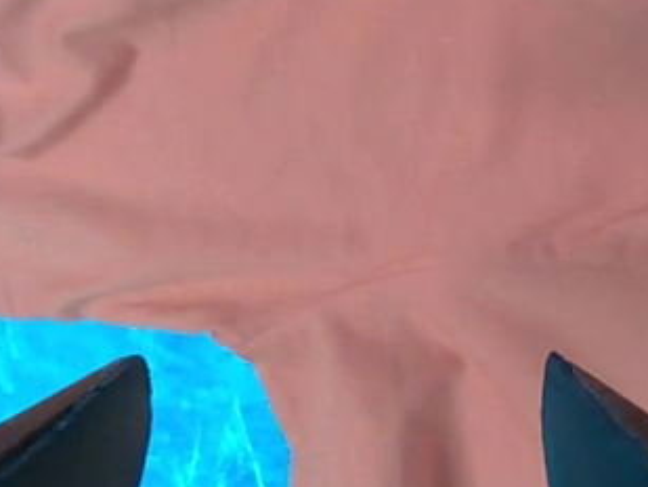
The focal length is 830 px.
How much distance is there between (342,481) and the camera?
25.7cm

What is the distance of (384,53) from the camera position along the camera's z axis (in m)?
0.229

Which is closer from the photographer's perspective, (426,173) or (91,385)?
(91,385)

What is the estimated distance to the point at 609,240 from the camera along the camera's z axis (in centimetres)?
21.5

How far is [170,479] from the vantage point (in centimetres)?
34.1

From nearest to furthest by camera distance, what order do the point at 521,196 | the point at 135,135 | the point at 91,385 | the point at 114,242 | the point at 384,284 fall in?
1. the point at 91,385
2. the point at 521,196
3. the point at 384,284
4. the point at 135,135
5. the point at 114,242

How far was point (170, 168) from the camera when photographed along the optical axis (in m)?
0.281

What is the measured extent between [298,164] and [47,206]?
0.384 ft

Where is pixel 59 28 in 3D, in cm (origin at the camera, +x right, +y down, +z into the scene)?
(-8.6, -7.0, 27.7)

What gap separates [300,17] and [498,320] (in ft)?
0.341

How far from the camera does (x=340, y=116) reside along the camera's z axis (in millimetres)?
243

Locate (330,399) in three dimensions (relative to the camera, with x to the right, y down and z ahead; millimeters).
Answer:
(2, 49, 259)

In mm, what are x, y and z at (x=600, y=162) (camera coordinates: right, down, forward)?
(71, -21, 209)

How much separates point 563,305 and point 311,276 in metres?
0.080

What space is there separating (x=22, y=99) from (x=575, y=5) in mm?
200

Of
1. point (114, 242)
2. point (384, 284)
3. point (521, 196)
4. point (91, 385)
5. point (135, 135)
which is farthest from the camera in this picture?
point (114, 242)

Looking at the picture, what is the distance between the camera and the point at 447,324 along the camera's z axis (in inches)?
9.74

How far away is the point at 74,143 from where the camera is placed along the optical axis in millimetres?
300

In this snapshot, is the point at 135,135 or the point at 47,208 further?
the point at 47,208

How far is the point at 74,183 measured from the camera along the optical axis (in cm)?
30.7

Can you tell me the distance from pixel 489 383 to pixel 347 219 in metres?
0.066

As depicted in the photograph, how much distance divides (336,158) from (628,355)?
10.1 cm

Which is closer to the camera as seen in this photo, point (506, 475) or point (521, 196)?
point (521, 196)
